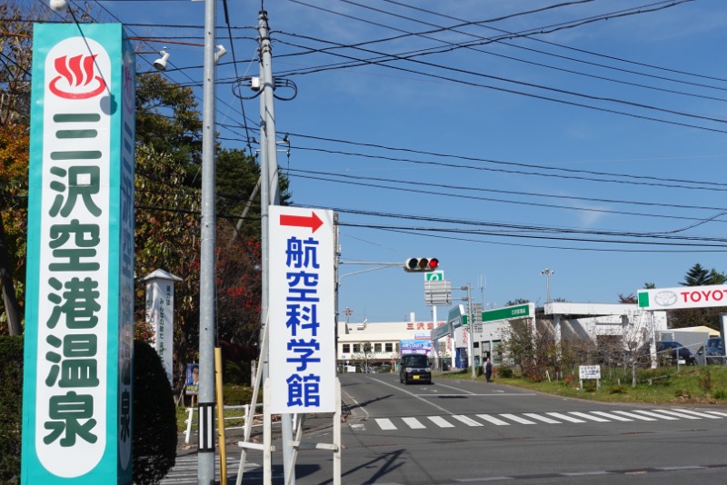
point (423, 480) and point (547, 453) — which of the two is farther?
point (547, 453)

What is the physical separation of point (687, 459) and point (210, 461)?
11.2 metres

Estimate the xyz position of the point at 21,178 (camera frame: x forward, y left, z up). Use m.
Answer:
(26.53, 11.70, 2.19)

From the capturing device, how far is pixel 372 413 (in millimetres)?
32312

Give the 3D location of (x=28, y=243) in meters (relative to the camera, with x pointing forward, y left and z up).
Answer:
(9.64, 4.16, -0.02)

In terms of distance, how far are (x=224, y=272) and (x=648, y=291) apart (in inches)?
1015

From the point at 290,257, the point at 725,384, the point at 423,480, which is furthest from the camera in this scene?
the point at 725,384

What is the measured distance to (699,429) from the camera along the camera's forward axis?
947 inches

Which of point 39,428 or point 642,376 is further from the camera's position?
point 642,376

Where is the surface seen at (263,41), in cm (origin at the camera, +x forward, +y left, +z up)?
(1708, 219, 443)

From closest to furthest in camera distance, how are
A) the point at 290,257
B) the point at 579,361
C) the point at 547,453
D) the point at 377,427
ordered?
the point at 290,257
the point at 547,453
the point at 377,427
the point at 579,361

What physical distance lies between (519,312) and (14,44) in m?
40.8

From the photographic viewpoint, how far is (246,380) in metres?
46.7

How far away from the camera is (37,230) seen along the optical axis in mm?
9641

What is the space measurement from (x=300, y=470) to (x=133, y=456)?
668 cm

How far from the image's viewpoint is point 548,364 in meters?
48.5

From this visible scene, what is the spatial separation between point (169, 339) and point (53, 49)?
1410cm

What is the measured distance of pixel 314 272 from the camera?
37.0 feet

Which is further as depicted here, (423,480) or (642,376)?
(642,376)

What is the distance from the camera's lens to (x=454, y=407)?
3384 centimetres

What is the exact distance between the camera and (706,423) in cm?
2594

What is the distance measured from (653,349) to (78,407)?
4262 cm

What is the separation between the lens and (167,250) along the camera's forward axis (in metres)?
31.6
